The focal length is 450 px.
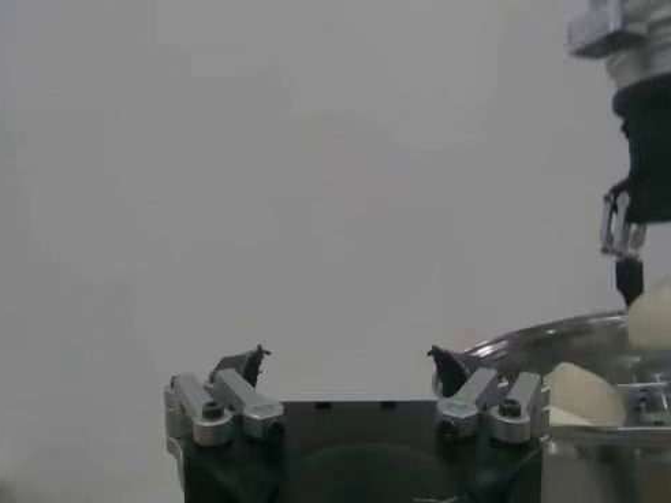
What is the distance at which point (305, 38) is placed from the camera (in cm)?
67.3

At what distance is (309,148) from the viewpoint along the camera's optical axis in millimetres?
675

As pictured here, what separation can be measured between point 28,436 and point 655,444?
2.506ft

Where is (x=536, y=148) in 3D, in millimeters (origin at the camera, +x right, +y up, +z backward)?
(311, 160, -702)

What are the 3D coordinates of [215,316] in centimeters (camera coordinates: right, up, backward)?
(-17.9, -9.6, -66.4)

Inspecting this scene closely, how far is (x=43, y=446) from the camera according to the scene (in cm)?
64.5

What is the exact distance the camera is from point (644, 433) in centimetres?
20.5

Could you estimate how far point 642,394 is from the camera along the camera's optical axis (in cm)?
40.9

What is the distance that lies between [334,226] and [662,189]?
0.41m

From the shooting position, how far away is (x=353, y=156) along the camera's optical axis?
0.68 m

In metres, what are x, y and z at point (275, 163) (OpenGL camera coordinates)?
(-0.090, 0.131, -0.671)

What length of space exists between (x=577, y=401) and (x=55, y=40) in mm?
787

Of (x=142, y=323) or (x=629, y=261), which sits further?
(x=142, y=323)

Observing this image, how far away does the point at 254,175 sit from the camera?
0.67 meters

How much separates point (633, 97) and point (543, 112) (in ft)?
1.22

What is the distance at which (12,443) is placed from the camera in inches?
25.23

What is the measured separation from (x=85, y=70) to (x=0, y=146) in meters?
0.17

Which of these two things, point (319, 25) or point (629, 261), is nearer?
point (629, 261)

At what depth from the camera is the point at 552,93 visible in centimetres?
70.5

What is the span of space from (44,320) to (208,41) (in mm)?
476

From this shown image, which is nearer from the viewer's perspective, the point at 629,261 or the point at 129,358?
the point at 629,261
